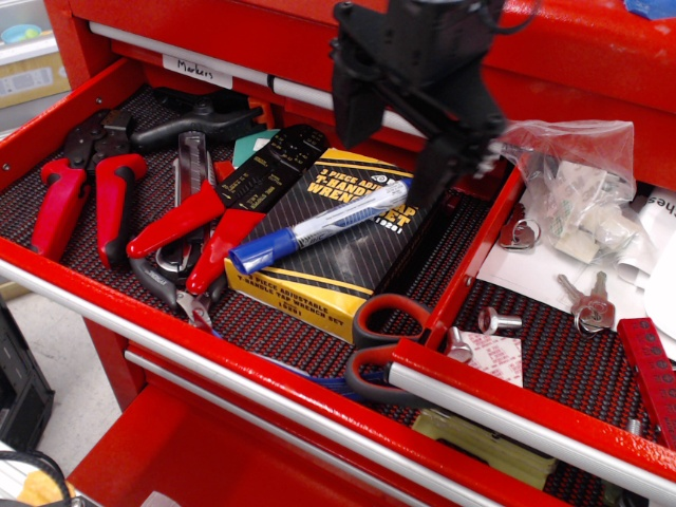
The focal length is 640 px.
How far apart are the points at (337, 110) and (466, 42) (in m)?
0.077
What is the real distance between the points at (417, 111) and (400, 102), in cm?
1.0
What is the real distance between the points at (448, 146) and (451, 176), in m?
0.045
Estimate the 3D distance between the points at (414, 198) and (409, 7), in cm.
9.3
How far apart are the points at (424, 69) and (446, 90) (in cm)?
1.6
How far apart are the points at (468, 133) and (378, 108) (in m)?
0.075
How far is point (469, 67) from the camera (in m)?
0.278
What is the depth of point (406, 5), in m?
0.247
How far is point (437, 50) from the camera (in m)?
0.253
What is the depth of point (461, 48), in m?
0.265
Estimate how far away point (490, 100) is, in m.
0.268
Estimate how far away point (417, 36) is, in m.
0.251
